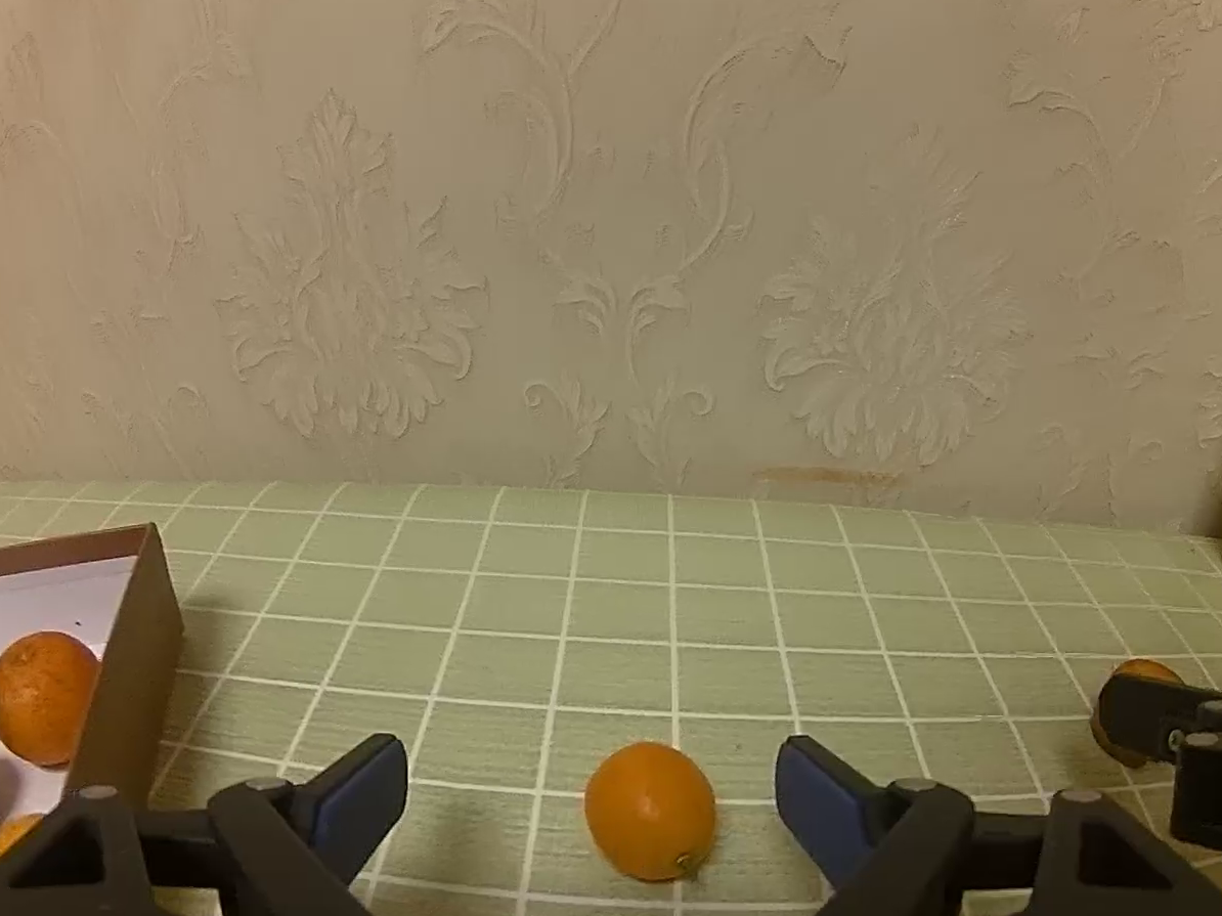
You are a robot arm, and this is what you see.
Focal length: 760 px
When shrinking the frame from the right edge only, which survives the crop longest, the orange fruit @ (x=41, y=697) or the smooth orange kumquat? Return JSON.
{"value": "the orange fruit"}
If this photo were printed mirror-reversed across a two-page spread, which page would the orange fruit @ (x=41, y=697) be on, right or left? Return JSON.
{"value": "right"}
